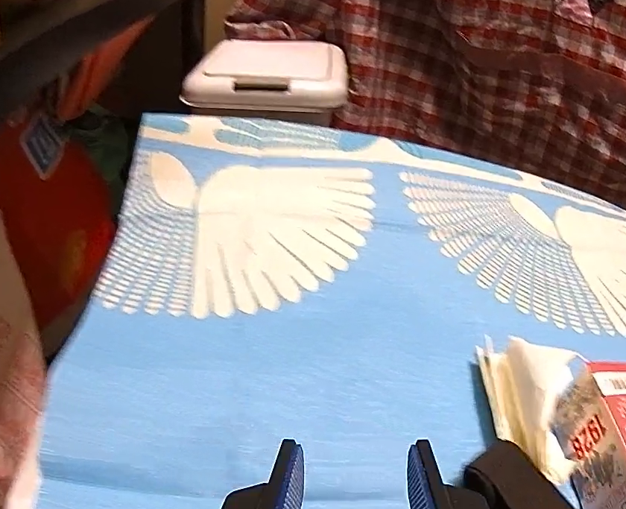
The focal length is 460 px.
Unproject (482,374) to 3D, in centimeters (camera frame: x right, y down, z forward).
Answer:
(9.0, 6.2, 22.7)

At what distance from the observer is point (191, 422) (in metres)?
0.197

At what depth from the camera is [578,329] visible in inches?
11.03

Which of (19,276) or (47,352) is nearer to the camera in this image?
(19,276)

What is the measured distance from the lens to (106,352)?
22.0 cm

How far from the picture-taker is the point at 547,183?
0.403 m

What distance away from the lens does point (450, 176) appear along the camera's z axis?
1.230 feet

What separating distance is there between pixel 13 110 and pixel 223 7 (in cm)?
49.9

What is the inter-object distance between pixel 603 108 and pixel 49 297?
717 mm

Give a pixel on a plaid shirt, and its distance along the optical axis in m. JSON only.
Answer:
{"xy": [581, 39], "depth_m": 0.510}

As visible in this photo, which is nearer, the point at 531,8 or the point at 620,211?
the point at 620,211

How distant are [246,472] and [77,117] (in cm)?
40.8

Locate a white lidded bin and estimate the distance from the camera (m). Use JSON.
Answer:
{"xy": [268, 80], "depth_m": 0.502}

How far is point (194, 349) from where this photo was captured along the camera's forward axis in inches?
9.17

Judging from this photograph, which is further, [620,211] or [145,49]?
[145,49]

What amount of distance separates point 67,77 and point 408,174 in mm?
322

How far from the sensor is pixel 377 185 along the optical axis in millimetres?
356

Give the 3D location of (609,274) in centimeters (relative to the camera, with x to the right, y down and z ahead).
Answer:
(24.8, 0.8, 32.9)

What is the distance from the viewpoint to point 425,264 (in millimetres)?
310
